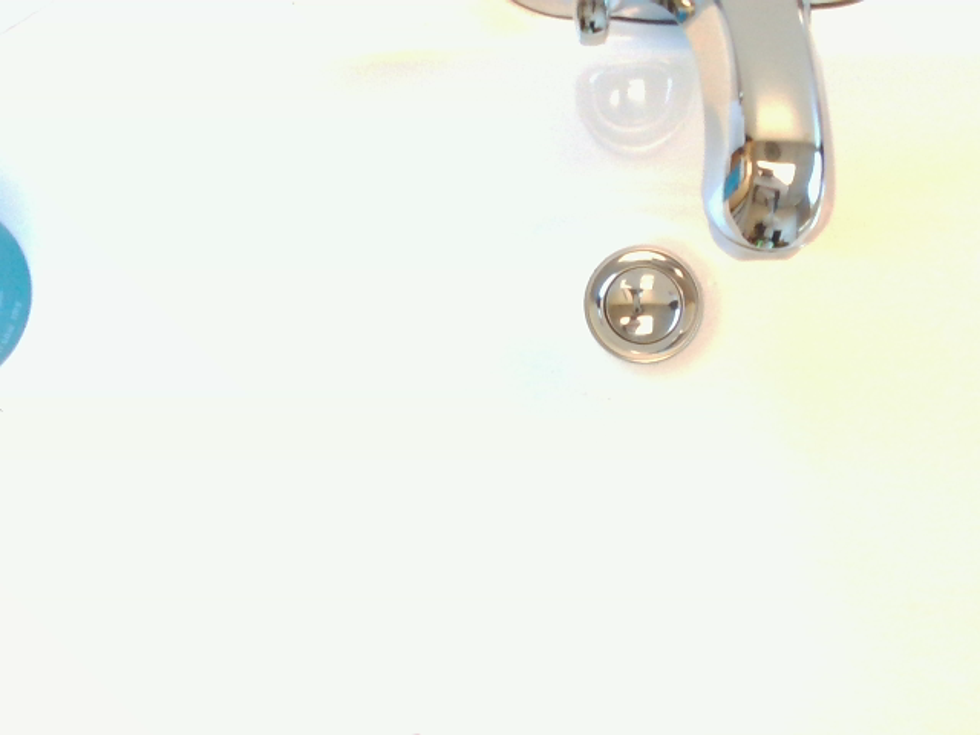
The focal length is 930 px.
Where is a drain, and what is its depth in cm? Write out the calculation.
Pixel: (643, 303)
Edges: (602, 264), (684, 346)
Size in the image = sqrt((684 - 602)^2 + (346 - 264)^2) = 116 px
Physical size ≈ 4.9 cm
Depth = focal length * physical size / size in the image = 930 * 4.9 / 116 = 39.3 cm
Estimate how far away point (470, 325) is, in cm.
39.8
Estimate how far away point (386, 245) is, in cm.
40.1
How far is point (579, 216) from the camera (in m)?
0.400
